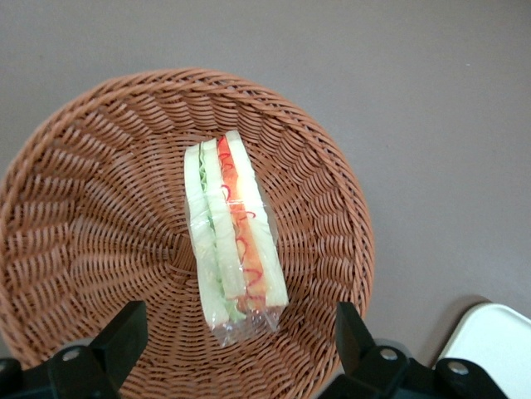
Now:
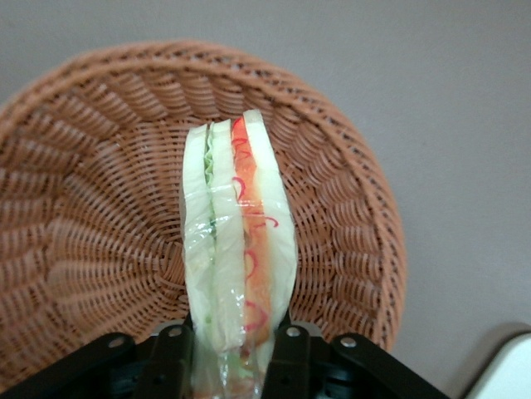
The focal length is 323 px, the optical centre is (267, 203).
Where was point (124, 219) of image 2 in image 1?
[138, 216]
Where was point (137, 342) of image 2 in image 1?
[149, 323]
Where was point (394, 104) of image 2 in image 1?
[360, 115]
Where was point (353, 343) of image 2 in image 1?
on the gripper
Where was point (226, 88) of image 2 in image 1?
[223, 104]
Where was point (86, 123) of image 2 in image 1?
[108, 136]
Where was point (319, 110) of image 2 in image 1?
[298, 120]
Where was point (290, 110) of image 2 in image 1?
[276, 120]
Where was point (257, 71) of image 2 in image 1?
[248, 91]
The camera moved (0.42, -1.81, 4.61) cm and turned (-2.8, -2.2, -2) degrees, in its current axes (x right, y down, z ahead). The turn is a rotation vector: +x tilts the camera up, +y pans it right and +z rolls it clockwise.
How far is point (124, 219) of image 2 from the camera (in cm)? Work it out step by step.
In image 1: (138, 216)
Lens distortion: small
Corrected for the turn = (138, 216) rotated by (2.8, 2.2, 2) degrees = (152, 196)
Parallax in x = 152 - 124 = 28 px
Pixels from centre = 152 - 267 = -115 px
Depth = (focal length * move right - pixels from centre * move ahead) / parallax = (323 * 0.42 - (-115) * 4.61) / 28 = (135.66 - (-530.15)) / 28 = 665.81 / 28 = 23.8 cm
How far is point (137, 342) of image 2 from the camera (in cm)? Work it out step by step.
In image 1: (149, 323)
Lens distortion: small
Corrected for the turn = (149, 323) rotated by (2.8, 2.2, 2) degrees = (161, 300)
Parallax in y = 300 - 342 = -42 px
Pixels from centre = 300 - 203 = 97 px
Depth = (focal length * move down - pixels from centre * move ahead) / parallax = (323 * (-1.81) - 97 * 4.61) / (-42) = (-584.63 - 447.17) / (-42) = -1031.8 / (-42) = 24.6 cm
